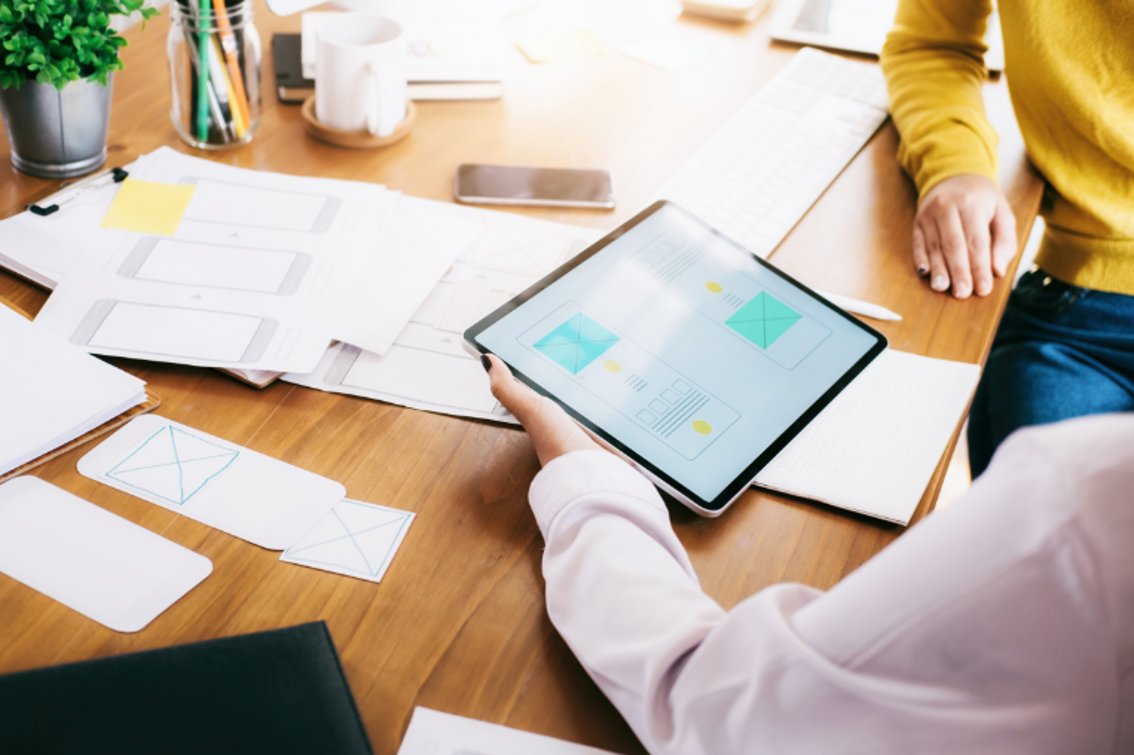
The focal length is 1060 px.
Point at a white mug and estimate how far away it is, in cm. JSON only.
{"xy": [361, 75], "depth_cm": 98.9}
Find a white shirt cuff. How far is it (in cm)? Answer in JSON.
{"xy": [586, 483], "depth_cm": 69.1}
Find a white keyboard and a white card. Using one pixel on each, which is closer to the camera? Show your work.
White keyboard: at (783, 149), depth ≈ 108.3 cm
White card: at (213, 480), depth ≈ 73.1 cm
Depths: 73.1 < 108.3
Closer to the camera: white card
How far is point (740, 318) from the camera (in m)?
0.823
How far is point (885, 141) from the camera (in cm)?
113.1
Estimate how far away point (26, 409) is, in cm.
73.1
